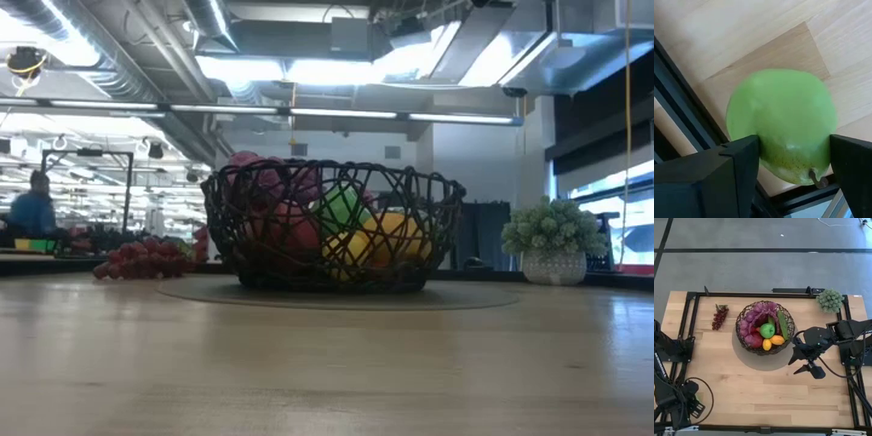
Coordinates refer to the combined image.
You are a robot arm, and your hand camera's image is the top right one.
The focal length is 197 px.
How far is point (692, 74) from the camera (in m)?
0.183
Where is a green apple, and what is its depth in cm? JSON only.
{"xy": [779, 121], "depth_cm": 10.6}
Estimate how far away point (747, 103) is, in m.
0.121
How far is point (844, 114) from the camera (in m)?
0.186
